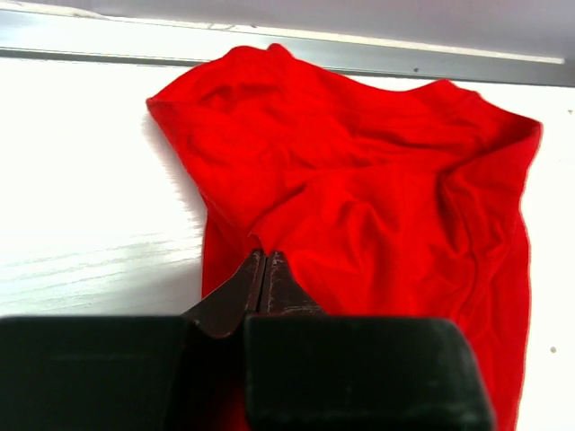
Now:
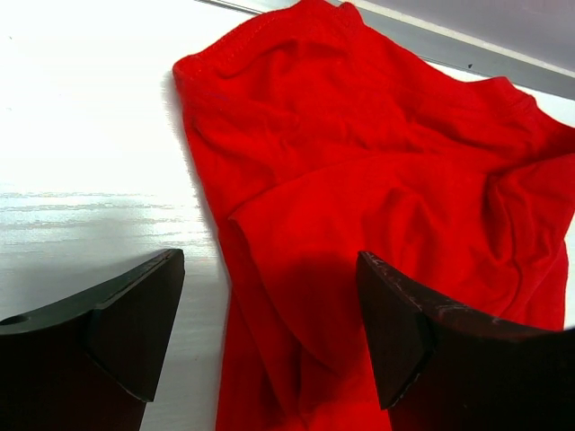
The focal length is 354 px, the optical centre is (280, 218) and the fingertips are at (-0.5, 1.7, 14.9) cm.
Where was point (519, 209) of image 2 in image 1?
[468, 203]
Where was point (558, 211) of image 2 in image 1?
[505, 200]
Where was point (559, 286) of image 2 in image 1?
[522, 271]
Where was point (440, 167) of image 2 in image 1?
[388, 174]
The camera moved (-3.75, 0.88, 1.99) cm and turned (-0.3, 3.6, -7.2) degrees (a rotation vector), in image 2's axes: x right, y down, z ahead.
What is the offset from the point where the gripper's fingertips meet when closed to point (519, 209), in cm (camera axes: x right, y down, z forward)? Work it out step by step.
Match in image 1: (468, 203)
Lens distortion: small
With the camera's turn undone = (468, 203) rotated by (0.3, -3.6, 7.2) degrees = (441, 223)
Shift in x = 441 - 519 = -78 px
Pixels from centre = 441 - 280 = 161 px
Depth = (focal length * move right - pixels from centre * move ahead) / shift = (354 * (-3.75) - 161 * 1.99) / (-78) = (-1327.5 - 320.39) / (-78) = -1647.89 / (-78) = 21.1 cm
Right of the camera: about 14.4 cm
Down from the camera: about -0.6 cm
From the fingertips = (right, down, depth) - fingertips = (14.4, -0.6, 21.1) - (-0.5, 1.7, 14.9) = (14.9, -2.3, 6.2) cm
Between the fingers? no
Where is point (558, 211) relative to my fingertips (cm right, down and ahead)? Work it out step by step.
Match in image 1: (505, 200)
Lens distortion: small
With the camera's turn undone = (505, 200) rotated by (0.3, -3.6, 7.2) degrees = (476, 225)
Shift in x = 476 - 558 = -82 px
Pixels from centre = 476 - 280 = 196 px
Depth = (focal length * move right - pixels from centre * move ahead) / shift = (354 * (-3.75) - 196 * 1.99) / (-82) = (-1327.5 - 390.04) / (-82) = -1717.54 / (-82) = 20.9 cm
Right of the camera: about 16.6 cm
Down from the camera: about -0.4 cm
From the fingertips = (right, down, depth) - fingertips = (16.6, -0.4, 20.9) - (-0.5, 1.7, 14.9) = (17.1, -2.1, 6.0) cm
Between the fingers? no
